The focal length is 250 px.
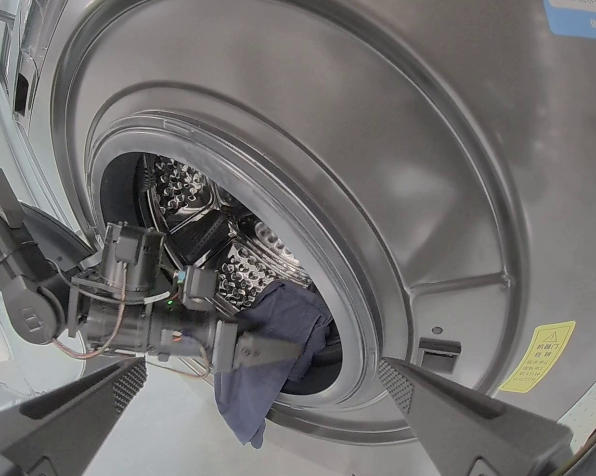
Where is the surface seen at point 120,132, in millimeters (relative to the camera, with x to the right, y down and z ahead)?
(-115, -71, 130)

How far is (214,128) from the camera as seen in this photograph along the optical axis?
0.347 ft

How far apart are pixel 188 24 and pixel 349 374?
0.706 feet

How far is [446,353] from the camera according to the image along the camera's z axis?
0.379 ft

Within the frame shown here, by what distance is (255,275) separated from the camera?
0.553 meters

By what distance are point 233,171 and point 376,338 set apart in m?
0.114

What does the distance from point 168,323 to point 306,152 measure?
183mm

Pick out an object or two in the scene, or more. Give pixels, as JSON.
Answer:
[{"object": "cloth", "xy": [257, 383]}]

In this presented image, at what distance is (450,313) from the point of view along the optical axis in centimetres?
10.3

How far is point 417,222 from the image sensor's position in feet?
0.293

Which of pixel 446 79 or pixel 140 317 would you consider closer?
pixel 446 79

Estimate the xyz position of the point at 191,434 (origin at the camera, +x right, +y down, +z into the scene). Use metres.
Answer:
(-0.243, 0.495, 0.484)

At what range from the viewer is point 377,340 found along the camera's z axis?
0.434 ft

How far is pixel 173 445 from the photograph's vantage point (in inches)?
18.01

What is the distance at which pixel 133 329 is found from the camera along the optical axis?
6.92 inches

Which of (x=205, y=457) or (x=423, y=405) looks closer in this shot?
(x=423, y=405)

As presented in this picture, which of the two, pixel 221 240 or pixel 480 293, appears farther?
pixel 221 240

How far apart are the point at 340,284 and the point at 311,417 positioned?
0.233m
